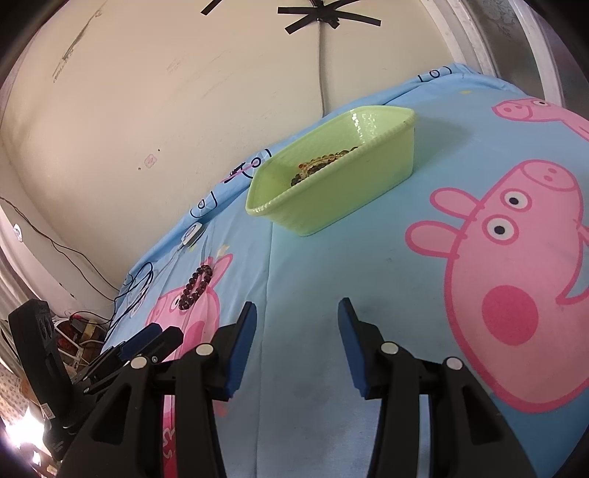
Input: Who is nearer to the camera, point x=196, y=184 or the tub at x=331, y=172?
Output: the tub at x=331, y=172
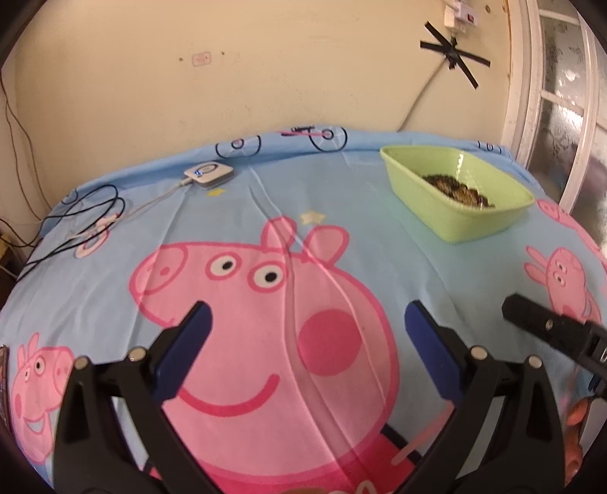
Input: Who is nearer to the camera, point x=171, y=412 or the blue cartoon-pig cloth at x=266, y=213?
Output: point x=171, y=412
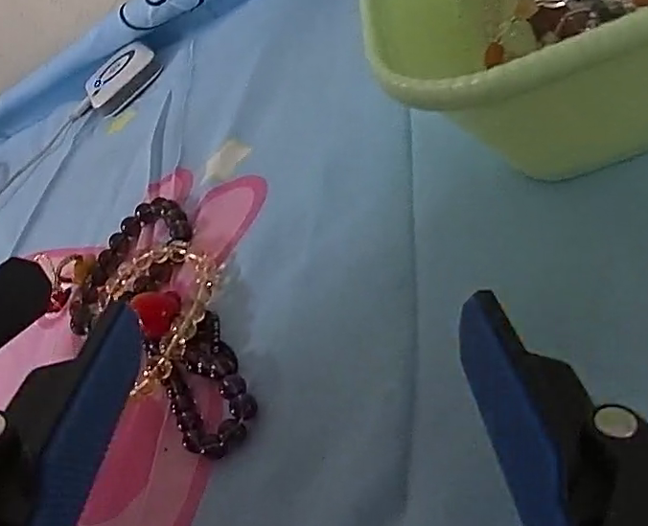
Input: Who is nearer to the camera, point x=82, y=11 or point x=436, y=179?
Output: point x=436, y=179
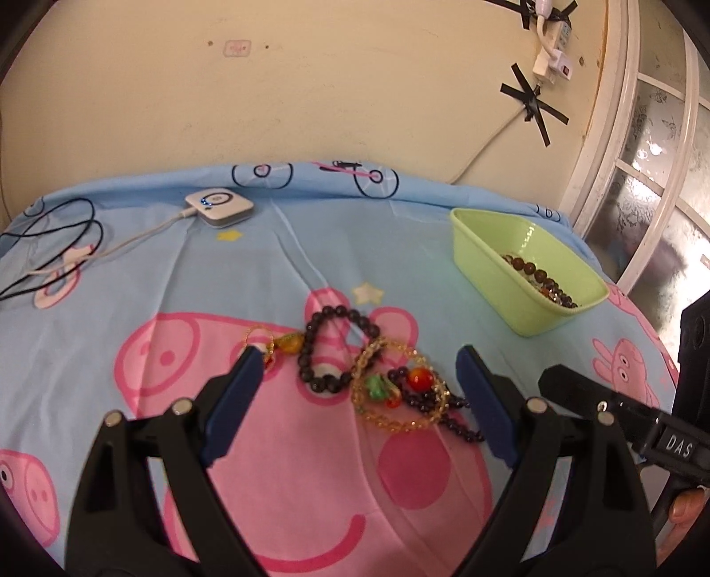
Input: Who is nearer to the camera, the blue cartoon-pig bedsheet at x=284, y=275 or point x=478, y=197?
Output: the blue cartoon-pig bedsheet at x=284, y=275
